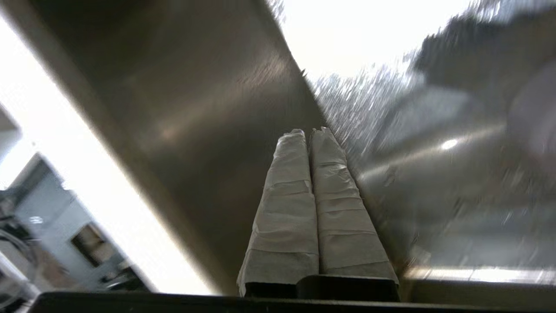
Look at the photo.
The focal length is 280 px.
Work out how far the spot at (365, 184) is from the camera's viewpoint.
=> About 0.341 meters from the camera.
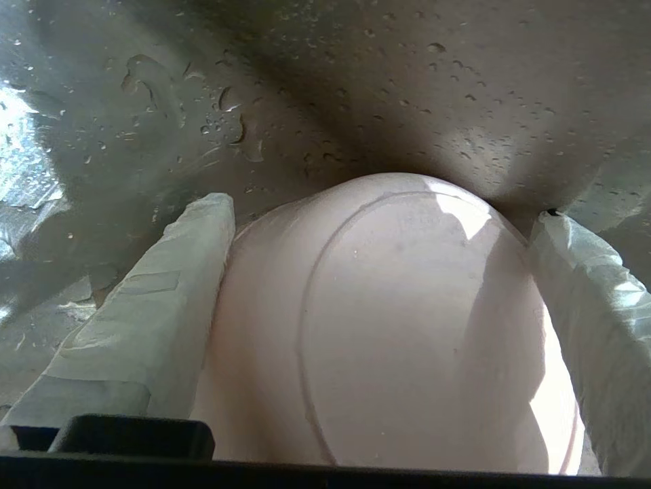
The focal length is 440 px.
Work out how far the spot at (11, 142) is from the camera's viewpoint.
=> About 0.123 meters from the camera.
